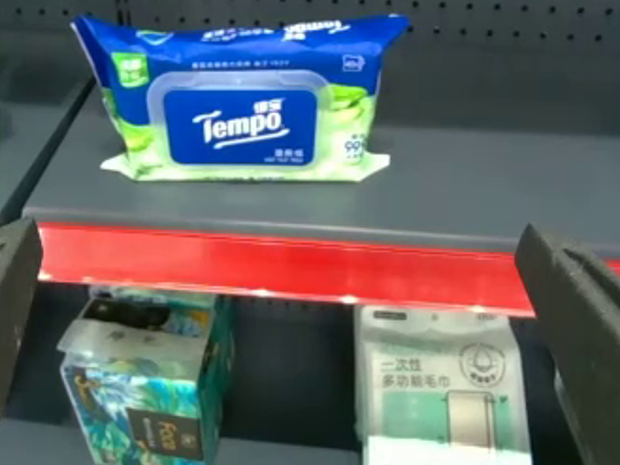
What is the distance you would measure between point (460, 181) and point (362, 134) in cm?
8.4

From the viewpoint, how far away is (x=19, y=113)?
503 mm

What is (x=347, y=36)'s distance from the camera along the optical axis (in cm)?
38.7

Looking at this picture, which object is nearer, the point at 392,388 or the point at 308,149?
the point at 308,149

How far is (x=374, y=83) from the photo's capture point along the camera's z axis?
399 mm

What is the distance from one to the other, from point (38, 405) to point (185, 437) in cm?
26.7

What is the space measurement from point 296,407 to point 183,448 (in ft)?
0.596

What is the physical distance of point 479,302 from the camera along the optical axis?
405 millimetres

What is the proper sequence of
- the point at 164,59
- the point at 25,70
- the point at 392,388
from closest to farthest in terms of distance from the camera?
1. the point at 164,59
2. the point at 25,70
3. the point at 392,388

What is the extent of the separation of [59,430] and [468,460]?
1.605ft

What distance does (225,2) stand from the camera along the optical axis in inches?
24.37

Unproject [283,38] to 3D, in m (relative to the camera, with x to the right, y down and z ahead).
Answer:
(-0.018, -0.117, 0.381)

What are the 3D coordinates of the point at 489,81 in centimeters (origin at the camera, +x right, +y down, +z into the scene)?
(15.6, -13.3, 58.0)

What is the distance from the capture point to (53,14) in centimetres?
62.4

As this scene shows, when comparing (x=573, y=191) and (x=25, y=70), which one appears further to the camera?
(x=25, y=70)

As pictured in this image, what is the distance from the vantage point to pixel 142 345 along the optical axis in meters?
0.583

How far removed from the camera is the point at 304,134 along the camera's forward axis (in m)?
0.409

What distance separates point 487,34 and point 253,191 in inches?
13.06

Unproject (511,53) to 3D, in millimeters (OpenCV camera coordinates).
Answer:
(190, -171, 631)

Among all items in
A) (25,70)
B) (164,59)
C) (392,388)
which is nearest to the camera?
(164,59)

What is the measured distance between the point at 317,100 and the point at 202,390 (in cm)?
32.5

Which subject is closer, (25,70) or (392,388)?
(25,70)

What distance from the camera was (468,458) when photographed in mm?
669
